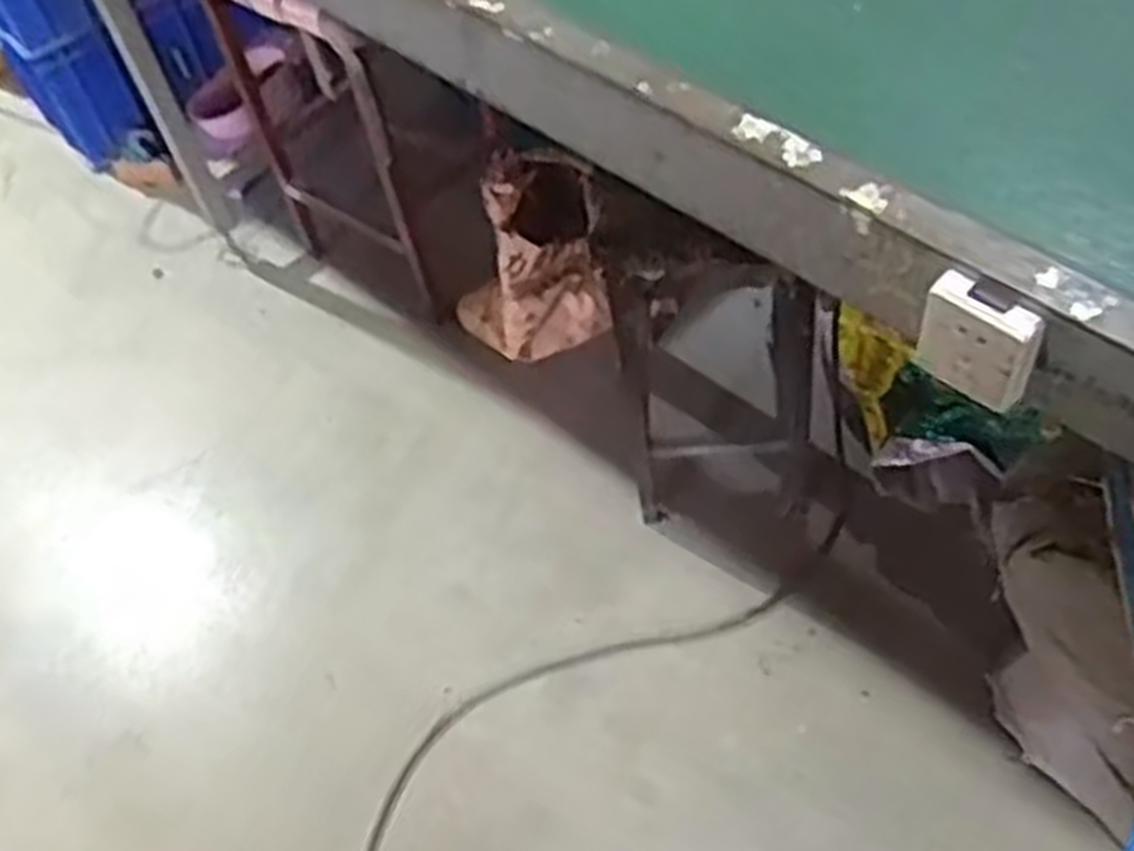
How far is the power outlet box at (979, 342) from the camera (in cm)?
82.9
